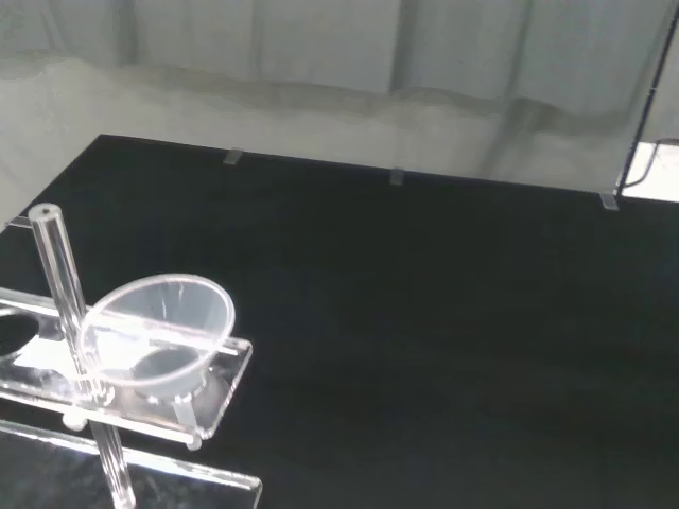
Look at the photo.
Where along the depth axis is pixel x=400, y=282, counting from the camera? 76cm
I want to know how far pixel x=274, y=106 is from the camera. 122cm
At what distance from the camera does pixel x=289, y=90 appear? 119cm
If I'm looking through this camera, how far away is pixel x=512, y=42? 105cm
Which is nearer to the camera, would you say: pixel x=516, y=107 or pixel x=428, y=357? pixel x=428, y=357
